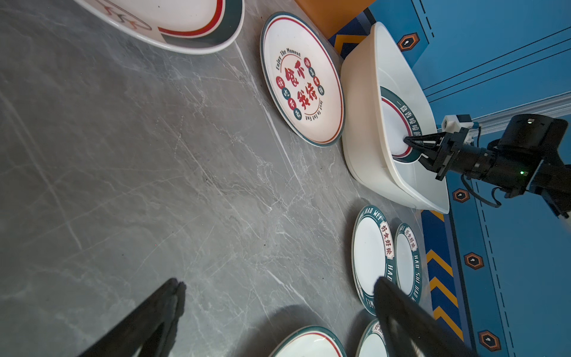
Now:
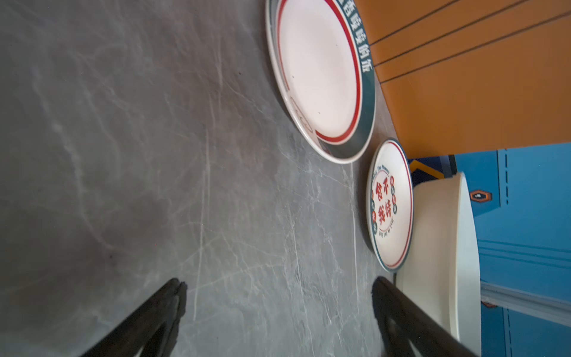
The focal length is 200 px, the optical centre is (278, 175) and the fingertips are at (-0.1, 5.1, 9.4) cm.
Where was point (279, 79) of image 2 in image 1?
out of view
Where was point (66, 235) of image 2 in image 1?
out of view
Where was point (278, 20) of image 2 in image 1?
out of view
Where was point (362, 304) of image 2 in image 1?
[307, 185]
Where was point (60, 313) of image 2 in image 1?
out of view
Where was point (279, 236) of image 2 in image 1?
[164, 151]
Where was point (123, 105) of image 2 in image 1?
out of view
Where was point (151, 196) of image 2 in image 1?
out of view
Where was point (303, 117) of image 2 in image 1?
[126, 14]
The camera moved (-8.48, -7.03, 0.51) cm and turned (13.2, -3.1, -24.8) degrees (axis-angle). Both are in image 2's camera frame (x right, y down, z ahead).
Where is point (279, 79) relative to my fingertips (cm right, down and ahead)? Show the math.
Match in image 1: out of view, so can't triangulate
Depth by eye ≈ 15.6 cm
Right of the camera ≈ 0.0 cm
Down from the camera ≈ -7.0 cm
Offset = (right, down, depth) - fingertips = (0.0, -7.0, 15.6) - (-0.1, 5.1, 9.4) = (0.1, -12.1, 6.2) cm
Is that point where the fingertips would close? no
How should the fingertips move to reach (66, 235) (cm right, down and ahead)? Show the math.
Match in image 1: out of view, so can't triangulate
Depth by eye ≈ 9.3 cm
Right of the camera ≈ -9.9 cm
Down from the camera ≈ 2.6 cm
Offset = (right, down, depth) - fingertips = (-9.9, 2.6, 9.3) - (-0.1, 5.1, 9.4) = (-9.8, -2.5, -0.1) cm
Is that point where the fingertips would close? no
